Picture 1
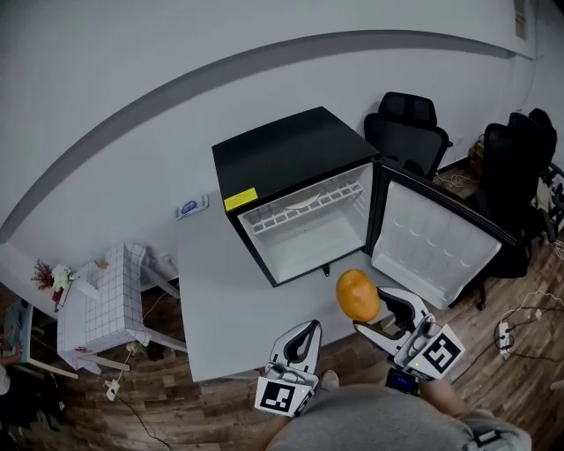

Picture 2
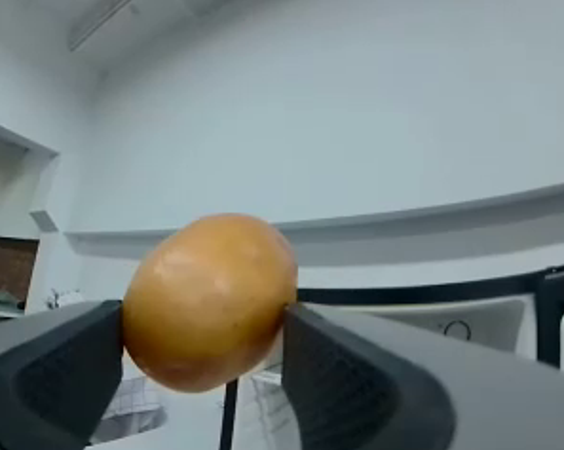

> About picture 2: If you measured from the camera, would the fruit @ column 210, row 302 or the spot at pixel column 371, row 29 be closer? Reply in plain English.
The fruit @ column 210, row 302, by the look of it.
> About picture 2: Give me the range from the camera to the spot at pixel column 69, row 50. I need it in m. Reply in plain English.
Approximately 2.07 m.
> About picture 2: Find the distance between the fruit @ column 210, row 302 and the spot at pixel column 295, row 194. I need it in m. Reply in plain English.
Roughly 1.22 m.
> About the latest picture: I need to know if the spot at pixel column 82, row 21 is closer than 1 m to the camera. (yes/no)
no
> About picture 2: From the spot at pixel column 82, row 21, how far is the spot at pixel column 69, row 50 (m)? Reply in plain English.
I get 0.35 m.
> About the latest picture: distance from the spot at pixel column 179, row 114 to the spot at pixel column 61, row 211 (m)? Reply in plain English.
About 1.44 m.
